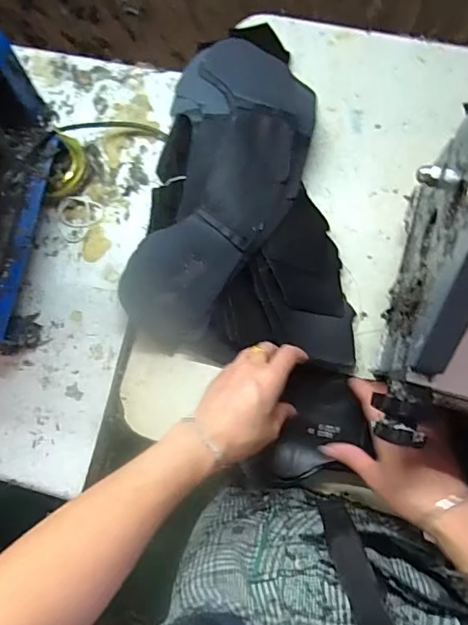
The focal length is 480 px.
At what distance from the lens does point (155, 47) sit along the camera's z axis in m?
0.956

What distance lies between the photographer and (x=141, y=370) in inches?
21.76

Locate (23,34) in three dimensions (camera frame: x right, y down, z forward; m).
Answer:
(-0.443, -0.585, 1.003)

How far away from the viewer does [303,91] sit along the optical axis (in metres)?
0.575

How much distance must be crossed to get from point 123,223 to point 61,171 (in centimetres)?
9.3

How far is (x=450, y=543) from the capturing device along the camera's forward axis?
360mm

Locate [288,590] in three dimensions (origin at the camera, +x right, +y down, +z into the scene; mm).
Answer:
(38, 194, 332)

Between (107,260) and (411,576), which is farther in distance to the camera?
(107,260)

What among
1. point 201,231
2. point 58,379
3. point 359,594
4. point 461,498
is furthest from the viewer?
point 58,379

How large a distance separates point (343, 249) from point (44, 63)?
454 millimetres

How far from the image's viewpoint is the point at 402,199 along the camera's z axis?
0.552 meters

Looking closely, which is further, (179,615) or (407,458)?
(407,458)

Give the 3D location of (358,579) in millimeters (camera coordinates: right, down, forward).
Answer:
(83, 177, 317)

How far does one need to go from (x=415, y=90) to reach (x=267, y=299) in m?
0.322

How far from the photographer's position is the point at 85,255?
0.571m

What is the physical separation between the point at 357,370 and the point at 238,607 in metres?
0.275

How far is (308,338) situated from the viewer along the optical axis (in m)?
0.521

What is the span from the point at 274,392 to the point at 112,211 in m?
0.310

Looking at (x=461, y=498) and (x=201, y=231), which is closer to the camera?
(x=461, y=498)

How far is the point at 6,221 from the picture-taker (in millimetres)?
512

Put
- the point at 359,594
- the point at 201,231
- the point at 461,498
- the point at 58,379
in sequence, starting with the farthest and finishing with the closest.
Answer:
the point at 58,379 → the point at 201,231 → the point at 461,498 → the point at 359,594

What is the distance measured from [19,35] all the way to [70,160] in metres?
0.647

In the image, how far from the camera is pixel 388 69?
58.6 cm
